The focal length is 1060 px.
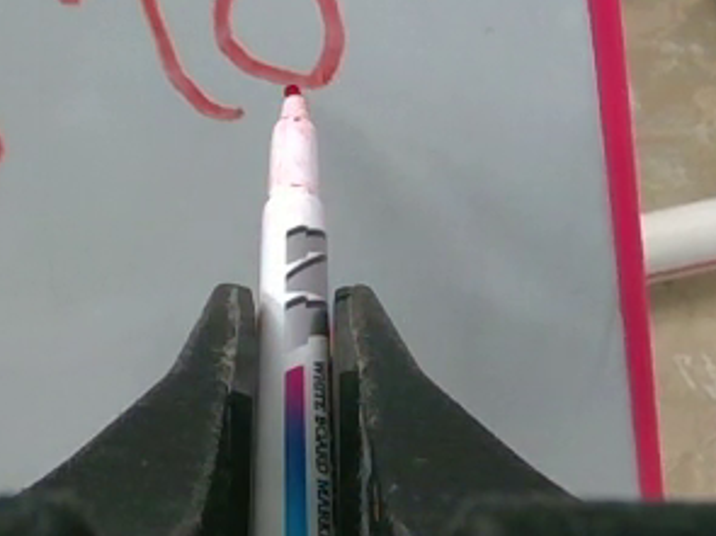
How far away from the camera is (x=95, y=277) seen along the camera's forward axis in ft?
0.797

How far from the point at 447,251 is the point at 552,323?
1.21 inches

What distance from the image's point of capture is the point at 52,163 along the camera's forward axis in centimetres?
22.6

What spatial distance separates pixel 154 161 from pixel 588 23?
9.4 cm

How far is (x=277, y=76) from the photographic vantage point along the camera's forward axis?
21.0cm

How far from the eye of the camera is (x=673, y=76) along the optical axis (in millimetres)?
445

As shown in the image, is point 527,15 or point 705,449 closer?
point 527,15

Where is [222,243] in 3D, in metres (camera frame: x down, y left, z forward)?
(-0.006, 0.031, 0.235)

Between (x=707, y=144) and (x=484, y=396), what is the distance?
0.217 metres

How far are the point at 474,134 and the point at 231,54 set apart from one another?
5.2 cm

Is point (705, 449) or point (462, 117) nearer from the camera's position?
point (462, 117)

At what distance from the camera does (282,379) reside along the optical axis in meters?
0.127

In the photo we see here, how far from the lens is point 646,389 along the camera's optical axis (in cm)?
25.2

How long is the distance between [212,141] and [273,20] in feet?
0.101

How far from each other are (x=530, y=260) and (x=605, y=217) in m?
0.019

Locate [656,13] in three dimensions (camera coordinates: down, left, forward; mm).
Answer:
(-112, -131, 462)

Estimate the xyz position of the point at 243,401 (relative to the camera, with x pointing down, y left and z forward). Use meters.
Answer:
(0.014, 0.012, 0.112)

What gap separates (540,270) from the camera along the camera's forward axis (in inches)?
9.17

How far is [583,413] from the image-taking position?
25.7 cm

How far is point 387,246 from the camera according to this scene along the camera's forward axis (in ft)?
0.759
